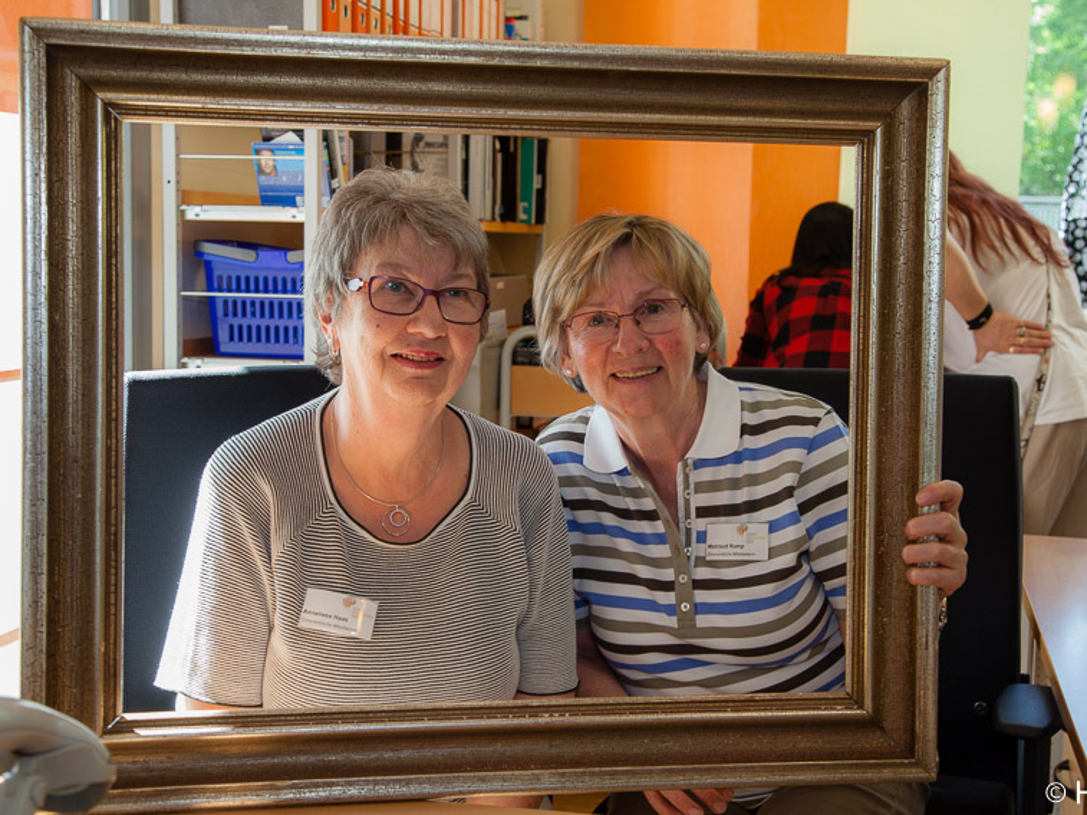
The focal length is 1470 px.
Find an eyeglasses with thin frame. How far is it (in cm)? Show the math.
Location: (414, 298)
Edge pixels: (343, 283), (486, 308)
Size in the image = √((486 − 343)² + (308 − 283)²) = 145 px
Actual size ≈ 12.4 cm
Distance from the camera = focal length × actual size ÷ size in the image = 1470 × 12.4 ÷ 145 = 125.7 cm
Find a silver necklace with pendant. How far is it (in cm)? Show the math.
Location: (398, 512)
Edge pixels: (329, 418), (409, 515)
Size in the image = √((409 − 329)² + (515 − 418)²) = 126 px
Actual size ≈ 10.8 cm
Distance from the camera = focal length × actual size ÷ size in the image = 1470 × 10.8 ÷ 126 = 126.0 cm
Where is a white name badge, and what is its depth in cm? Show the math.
Location: (338, 614)
Edge pixels: (302, 608), (374, 620)
Size in the image = √((374 − 302)² + (620 − 608)²) = 73 px
Actual size ≈ 6.2 cm
Distance from the camera = focal length × actual size ÷ size in the image = 1470 × 6.2 ÷ 73 = 124.8 cm
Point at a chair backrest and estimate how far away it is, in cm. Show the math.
Location: (987, 549)
Edge pixels: (944, 377), (1013, 788)
Size in the image = √((1013 − 944)² + (788 − 377)²) = 417 px
Actual size ≈ 53.8 cm
Distance from the camera = focal length × actual size ÷ size in the image = 1470 × 53.8 ÷ 417 = 189.7 cm
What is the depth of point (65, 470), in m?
1.243
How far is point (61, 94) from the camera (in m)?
1.240
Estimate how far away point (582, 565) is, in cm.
133.3
